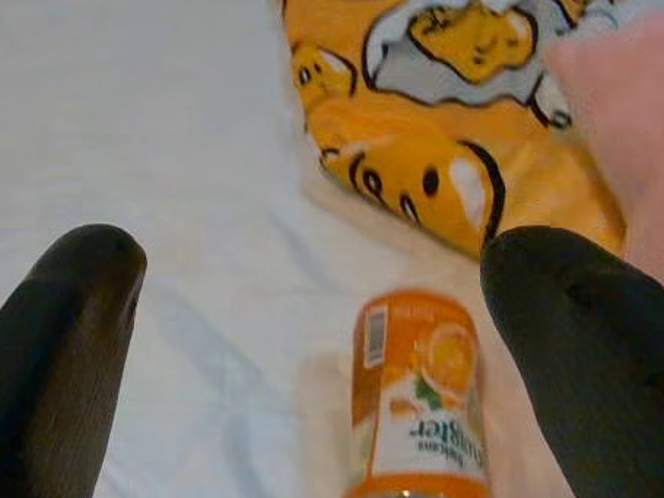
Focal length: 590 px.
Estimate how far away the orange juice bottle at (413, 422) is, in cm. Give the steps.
Real size ≈ 5.0 cm
Edges: (350, 422), (482, 422)
Size in pixels = 482 − 350 = 132 px
Distance = focal length × real size ÷ size in pixels = 590 × 5.0 ÷ 132 = 22.3 cm
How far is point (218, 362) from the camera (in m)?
0.31
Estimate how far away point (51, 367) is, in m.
0.06
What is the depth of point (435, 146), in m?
0.34
